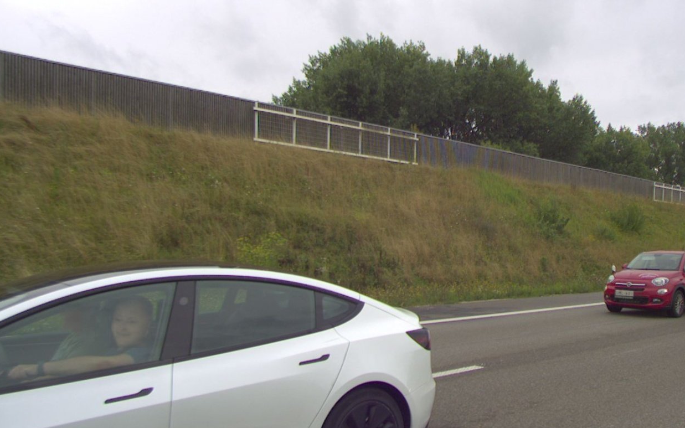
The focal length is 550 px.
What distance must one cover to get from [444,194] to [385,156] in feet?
14.3

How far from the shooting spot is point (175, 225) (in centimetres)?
1854

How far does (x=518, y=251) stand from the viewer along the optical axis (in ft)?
87.5

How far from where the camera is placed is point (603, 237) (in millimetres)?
33605

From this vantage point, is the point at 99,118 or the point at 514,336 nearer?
the point at 514,336

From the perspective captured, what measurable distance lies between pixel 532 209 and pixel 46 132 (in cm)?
2563

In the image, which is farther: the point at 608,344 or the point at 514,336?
the point at 514,336

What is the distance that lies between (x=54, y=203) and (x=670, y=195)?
54.9 meters

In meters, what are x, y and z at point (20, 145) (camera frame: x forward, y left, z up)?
(19.11, 10.33, 2.09)

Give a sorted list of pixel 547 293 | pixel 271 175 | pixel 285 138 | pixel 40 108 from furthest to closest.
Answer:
pixel 285 138 > pixel 271 175 > pixel 40 108 > pixel 547 293

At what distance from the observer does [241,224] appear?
20426 millimetres

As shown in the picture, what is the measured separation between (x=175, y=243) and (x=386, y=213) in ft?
33.2

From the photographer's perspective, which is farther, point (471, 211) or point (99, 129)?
point (471, 211)

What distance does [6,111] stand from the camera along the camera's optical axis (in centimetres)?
2027

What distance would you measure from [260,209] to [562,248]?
53.8 ft

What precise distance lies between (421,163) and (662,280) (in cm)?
1942

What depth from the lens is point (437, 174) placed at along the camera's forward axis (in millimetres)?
31275

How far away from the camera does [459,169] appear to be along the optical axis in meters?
33.2

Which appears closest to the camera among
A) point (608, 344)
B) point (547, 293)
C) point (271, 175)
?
point (608, 344)

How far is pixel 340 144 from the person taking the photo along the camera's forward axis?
2995 cm

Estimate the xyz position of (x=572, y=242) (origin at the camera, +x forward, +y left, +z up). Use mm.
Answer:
(30267, -13137, -1535)

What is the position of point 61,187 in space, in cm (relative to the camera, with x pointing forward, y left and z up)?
(1819, 867, 75)

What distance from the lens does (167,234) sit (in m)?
18.2
